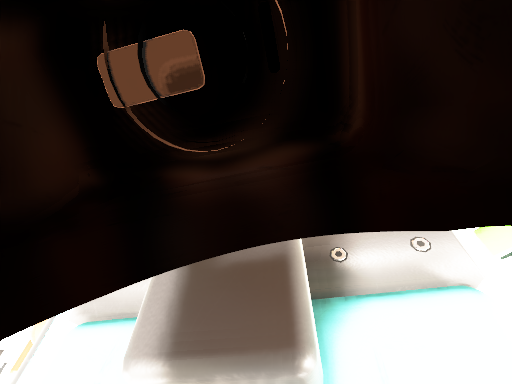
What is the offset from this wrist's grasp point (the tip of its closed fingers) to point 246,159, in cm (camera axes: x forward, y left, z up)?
(-9.9, 0.6, -1.8)

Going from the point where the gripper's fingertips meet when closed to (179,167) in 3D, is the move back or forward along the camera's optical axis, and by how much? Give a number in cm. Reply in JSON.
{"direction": "back", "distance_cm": 9.6}

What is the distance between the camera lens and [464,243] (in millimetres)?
1733

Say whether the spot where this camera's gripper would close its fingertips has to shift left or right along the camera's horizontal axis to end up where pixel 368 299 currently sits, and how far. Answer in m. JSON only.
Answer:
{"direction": "right", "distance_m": 0.023}

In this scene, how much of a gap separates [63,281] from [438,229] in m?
0.028

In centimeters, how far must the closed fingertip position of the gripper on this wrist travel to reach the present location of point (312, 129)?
10.1

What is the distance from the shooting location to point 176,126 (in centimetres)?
6.1

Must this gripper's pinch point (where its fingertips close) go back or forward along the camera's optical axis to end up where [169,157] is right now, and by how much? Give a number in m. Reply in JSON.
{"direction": "back", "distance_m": 0.094}

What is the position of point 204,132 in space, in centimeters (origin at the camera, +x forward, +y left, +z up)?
(6.1, 1.3, 1.5)

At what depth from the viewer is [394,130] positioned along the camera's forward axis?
3.7cm

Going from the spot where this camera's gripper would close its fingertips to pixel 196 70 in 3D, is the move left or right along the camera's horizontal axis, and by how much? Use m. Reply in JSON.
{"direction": "left", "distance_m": 0.017}

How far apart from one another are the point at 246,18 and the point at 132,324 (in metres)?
0.080

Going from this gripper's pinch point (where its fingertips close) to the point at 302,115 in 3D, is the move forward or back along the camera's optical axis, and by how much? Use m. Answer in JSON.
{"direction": "back", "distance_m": 0.100}

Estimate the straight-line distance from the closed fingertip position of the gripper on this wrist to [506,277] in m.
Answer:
2.844

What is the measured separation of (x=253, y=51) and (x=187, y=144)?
0.086 ft

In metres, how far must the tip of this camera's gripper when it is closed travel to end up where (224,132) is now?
0.098

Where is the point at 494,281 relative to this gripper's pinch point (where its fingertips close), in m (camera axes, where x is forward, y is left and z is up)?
(1.907, -1.969, -0.766)

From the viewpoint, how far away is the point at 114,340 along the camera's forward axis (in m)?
0.064

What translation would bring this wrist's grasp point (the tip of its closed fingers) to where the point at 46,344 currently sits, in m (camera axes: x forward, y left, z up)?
(0.203, 0.306, -0.245)

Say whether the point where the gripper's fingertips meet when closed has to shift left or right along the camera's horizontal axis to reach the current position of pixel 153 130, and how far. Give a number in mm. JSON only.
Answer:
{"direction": "left", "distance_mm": 29}
